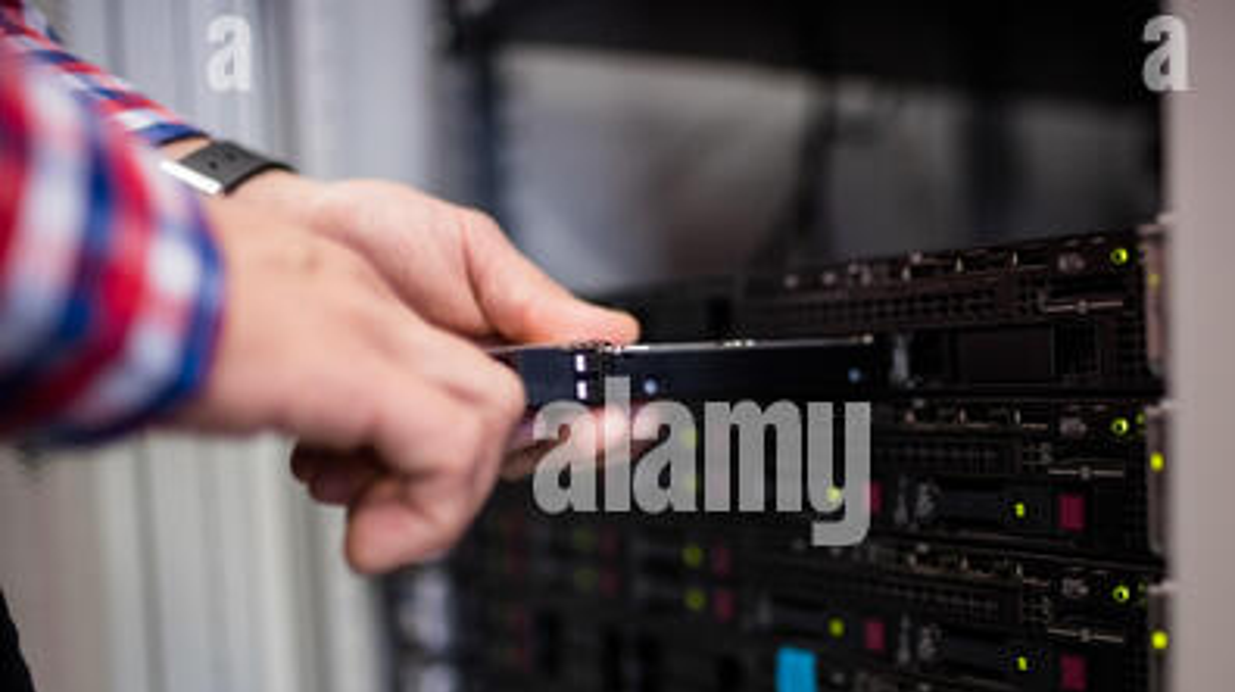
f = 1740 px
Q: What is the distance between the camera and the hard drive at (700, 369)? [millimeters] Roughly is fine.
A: 544
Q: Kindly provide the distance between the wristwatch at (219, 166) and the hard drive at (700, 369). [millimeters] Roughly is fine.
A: 183
